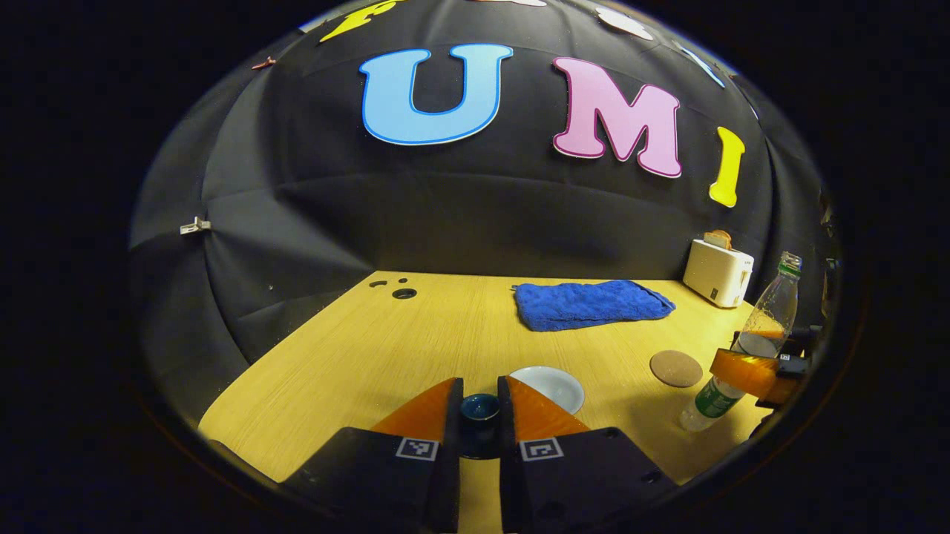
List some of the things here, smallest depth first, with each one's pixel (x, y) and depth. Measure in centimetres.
1. white plate: [558, 386], 20.9 cm
2. blue towel: [562, 306], 42.1 cm

